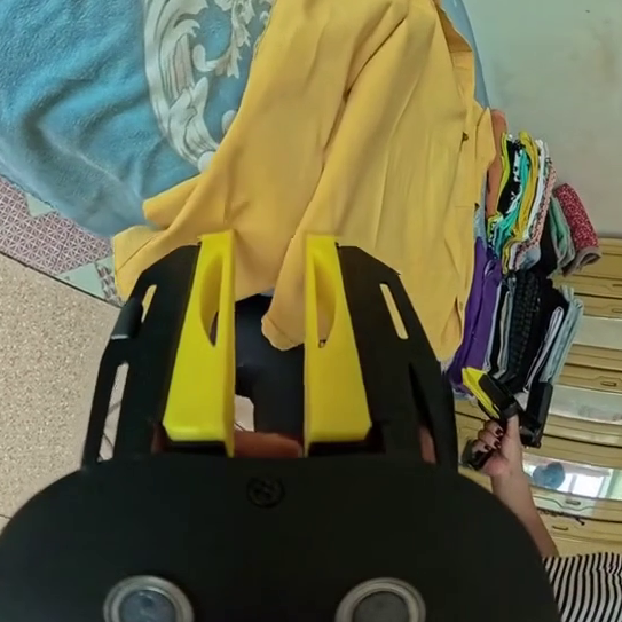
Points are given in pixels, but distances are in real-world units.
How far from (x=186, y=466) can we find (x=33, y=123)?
173 mm

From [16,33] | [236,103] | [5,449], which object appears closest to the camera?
[16,33]

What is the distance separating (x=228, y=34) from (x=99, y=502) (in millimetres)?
215

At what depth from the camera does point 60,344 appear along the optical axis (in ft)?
1.867

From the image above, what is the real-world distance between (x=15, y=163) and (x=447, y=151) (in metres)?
0.498

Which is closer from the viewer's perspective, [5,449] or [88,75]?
[88,75]

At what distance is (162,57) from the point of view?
0.112 meters

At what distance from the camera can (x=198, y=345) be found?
0.258 feet

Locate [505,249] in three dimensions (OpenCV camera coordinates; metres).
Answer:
(0.663, -0.179, 0.982)

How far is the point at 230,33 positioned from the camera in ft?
0.453

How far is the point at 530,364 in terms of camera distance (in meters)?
1.075

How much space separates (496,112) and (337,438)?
1294 mm

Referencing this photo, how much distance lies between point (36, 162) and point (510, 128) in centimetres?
151.6

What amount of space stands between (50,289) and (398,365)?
0.710 metres

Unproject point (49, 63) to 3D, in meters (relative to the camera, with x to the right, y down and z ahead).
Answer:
(-0.115, -0.105, 0.083)

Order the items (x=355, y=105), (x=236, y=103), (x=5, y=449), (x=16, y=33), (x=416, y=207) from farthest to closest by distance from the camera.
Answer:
1. (x=5, y=449)
2. (x=416, y=207)
3. (x=355, y=105)
4. (x=236, y=103)
5. (x=16, y=33)

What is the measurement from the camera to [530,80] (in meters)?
0.815

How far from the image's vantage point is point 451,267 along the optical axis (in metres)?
0.514

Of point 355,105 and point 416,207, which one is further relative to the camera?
point 416,207

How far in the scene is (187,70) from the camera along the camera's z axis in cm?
12.4

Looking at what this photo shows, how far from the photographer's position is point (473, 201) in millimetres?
616

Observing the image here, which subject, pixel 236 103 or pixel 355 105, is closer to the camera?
pixel 236 103

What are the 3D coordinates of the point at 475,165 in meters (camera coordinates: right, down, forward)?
(0.377, -0.302, 0.624)
